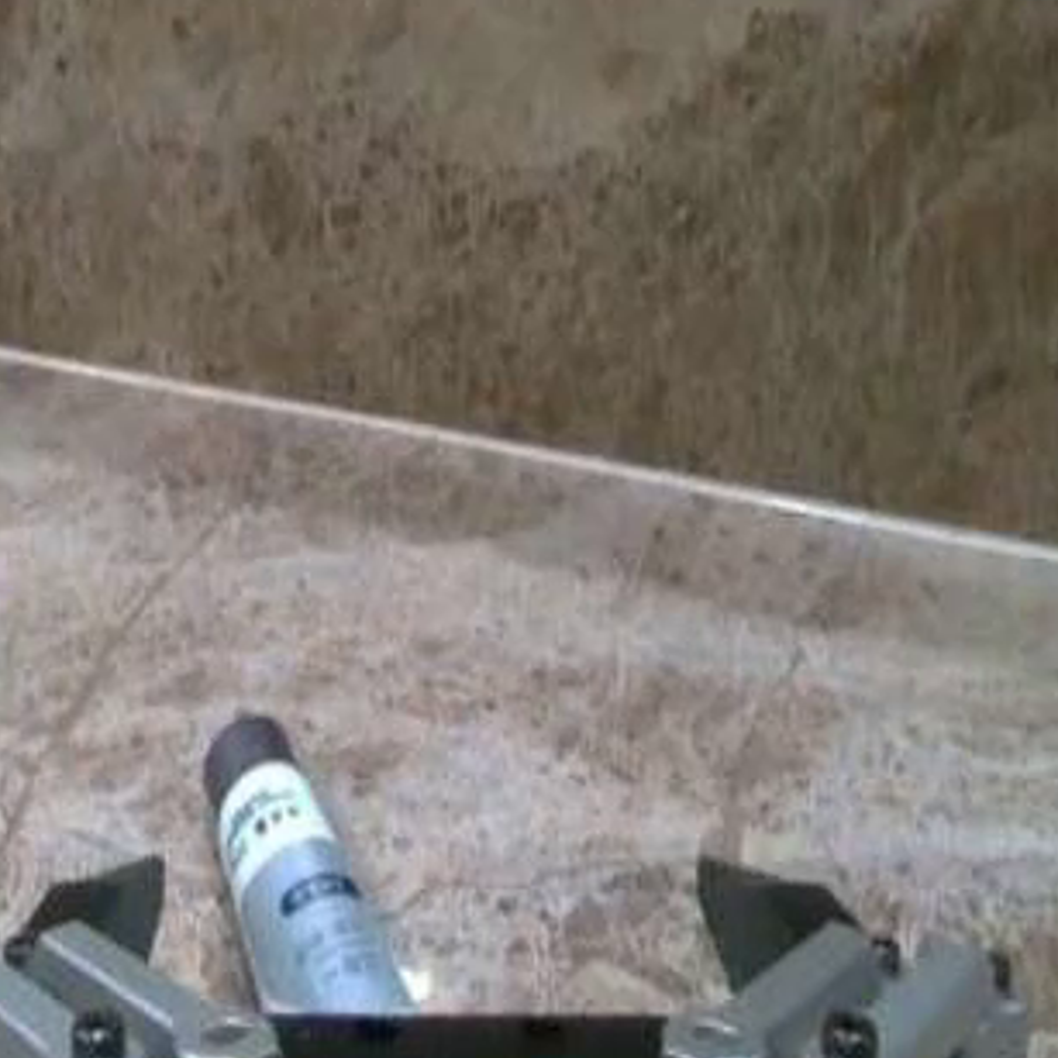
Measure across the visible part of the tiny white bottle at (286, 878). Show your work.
Physical span ≈ 2.4 cm
Endpoints: (231, 903), (345, 854)
Span in pixels = √((345 - 231)² + (903 - 854)²) = 124 px
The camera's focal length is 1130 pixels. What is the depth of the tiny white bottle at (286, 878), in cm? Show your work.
Distance from the camera = focal length × physical span / span in pixels = 1130 × 2.4 / 124 = 21.9 cm
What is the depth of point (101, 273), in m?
0.40
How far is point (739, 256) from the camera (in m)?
0.32
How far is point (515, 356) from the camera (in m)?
0.36
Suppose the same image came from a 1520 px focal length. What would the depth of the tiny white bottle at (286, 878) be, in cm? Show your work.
Distance from the camera = focal length × physical span / span in pixels = 1520 × 2.4 / 124 = 29.4 cm
